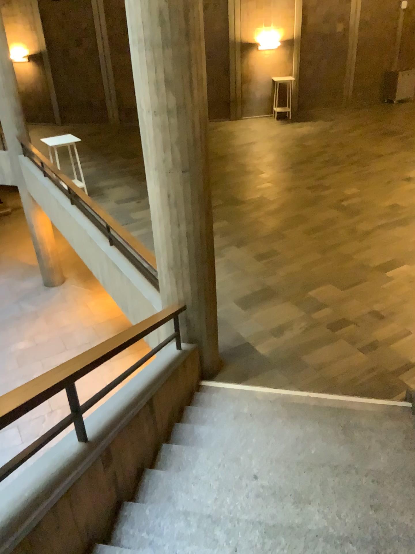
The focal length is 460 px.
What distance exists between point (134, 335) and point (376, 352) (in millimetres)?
3194

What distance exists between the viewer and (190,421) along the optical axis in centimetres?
354

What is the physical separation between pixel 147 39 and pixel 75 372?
2290mm

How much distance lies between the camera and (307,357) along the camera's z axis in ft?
16.4

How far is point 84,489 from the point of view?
2.02m

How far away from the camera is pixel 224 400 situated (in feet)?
13.2

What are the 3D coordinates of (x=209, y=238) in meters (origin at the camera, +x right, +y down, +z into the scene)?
(0.03, -0.29, 4.09)

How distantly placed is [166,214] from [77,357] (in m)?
1.88

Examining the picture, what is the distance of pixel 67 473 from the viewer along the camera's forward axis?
1.92 m

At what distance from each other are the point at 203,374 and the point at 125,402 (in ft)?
6.27

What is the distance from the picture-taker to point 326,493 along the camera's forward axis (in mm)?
2645

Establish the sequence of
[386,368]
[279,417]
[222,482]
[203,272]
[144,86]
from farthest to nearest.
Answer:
[386,368], [203,272], [279,417], [144,86], [222,482]

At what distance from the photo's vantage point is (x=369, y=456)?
3.05m

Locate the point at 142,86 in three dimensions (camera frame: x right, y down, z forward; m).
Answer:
(-0.46, -1.31, 3.30)

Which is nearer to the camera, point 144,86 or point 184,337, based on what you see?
point 144,86

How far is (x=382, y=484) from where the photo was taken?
2.76 metres

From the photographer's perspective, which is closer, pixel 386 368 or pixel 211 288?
pixel 211 288

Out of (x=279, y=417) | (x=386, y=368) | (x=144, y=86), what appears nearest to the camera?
(x=144, y=86)

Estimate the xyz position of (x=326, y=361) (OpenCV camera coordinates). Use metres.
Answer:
(1.26, 0.95, 4.88)

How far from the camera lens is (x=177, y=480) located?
8.85ft

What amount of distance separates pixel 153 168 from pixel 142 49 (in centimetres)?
85

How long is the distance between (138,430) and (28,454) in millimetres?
957

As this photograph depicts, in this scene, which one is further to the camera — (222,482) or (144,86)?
(144,86)
